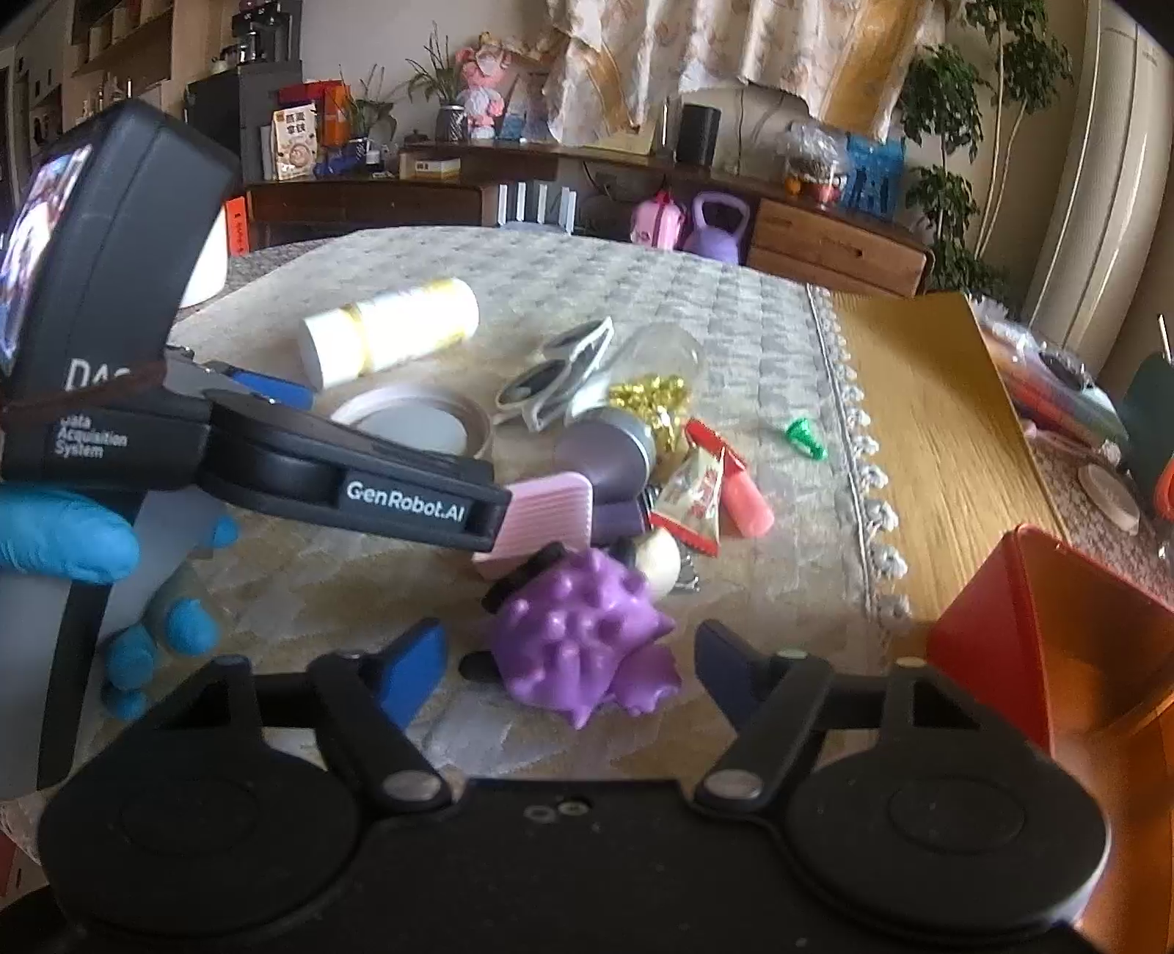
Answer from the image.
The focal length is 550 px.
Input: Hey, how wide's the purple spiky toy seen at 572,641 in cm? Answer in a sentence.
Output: The breadth of the purple spiky toy seen at 572,641 is about 4.6 centimetres.
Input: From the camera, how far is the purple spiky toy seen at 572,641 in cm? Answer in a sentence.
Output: From where the picture was taken, the purple spiky toy seen at 572,641 is about 14.0 centimetres away.
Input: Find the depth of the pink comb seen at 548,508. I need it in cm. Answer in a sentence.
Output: The photo places the pink comb seen at 548,508 at a depth of 21.4 centimetres.
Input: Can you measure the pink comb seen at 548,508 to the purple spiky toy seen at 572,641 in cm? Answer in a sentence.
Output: The Euclidean distance from the pink comb seen at 548,508 to the purple spiky toy seen at 572,641 measures 8.2 centimetres.
